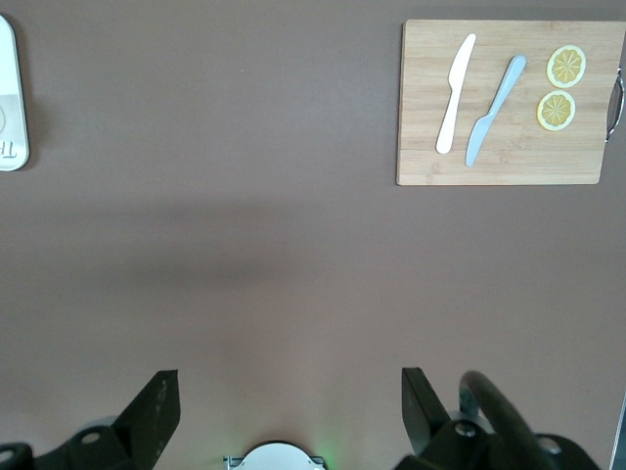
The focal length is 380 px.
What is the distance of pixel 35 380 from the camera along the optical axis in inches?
25.90

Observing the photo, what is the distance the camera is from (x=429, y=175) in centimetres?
59.5

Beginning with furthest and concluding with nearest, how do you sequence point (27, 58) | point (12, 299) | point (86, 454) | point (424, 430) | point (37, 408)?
point (37, 408) > point (12, 299) > point (27, 58) > point (424, 430) > point (86, 454)

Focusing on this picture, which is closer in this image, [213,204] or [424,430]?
[424,430]

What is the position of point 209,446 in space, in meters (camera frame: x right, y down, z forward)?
(-0.198, 0.393, 0.705)

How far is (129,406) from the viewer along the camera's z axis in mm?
119

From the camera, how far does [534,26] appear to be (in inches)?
21.77

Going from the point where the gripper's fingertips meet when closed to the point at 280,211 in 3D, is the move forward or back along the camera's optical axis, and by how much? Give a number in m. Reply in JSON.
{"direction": "forward", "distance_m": 0.445}

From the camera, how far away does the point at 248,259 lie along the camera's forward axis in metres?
0.62

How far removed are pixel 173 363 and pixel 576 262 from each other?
727 mm

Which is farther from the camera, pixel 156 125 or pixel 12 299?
pixel 12 299

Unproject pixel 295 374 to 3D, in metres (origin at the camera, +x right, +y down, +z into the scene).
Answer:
(-0.035, 0.248, 0.679)

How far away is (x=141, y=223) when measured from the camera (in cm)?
60.3

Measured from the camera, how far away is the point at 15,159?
0.57 meters

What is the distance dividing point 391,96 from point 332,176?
0.497 ft

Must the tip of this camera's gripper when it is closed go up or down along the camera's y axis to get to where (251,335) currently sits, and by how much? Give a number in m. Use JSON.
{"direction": "down", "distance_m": 0.112}

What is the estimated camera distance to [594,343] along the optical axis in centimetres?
69.3

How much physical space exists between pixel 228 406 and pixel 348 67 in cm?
61.4

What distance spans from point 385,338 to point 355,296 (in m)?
0.10

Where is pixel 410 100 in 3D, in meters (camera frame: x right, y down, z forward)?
(0.143, -0.205, 0.569)

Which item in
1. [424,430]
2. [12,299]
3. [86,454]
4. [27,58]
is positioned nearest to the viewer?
[86,454]

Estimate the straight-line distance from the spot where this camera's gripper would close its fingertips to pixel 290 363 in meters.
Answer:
0.54

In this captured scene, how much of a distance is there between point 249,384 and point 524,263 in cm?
52.8

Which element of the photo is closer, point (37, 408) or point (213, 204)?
point (213, 204)

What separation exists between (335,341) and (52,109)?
0.58 metres

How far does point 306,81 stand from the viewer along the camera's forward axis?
56.6cm

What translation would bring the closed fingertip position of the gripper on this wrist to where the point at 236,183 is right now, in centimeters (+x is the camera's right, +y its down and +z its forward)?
(-11.3, -14.3, 43.2)
